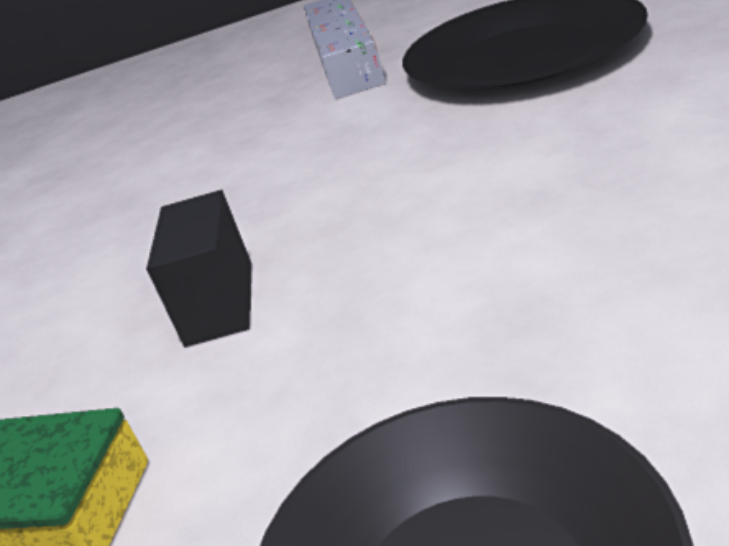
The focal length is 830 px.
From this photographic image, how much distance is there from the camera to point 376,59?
2.237 ft

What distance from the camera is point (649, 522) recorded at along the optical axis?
0.877 feet

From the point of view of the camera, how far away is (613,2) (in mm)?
671

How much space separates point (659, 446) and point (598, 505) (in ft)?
0.143

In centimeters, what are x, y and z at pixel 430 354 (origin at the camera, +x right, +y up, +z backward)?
(3.1, -3.8, -39.2)

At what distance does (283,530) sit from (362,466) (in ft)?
0.128

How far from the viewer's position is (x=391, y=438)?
0.325 meters

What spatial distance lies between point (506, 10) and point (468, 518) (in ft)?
1.769

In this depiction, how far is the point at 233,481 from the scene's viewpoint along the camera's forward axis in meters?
0.358

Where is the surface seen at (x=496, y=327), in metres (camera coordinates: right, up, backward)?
(0.063, -0.026, -0.396)

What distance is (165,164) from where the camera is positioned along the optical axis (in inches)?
26.56

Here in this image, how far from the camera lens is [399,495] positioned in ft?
1.038

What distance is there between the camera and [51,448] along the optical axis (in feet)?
1.157
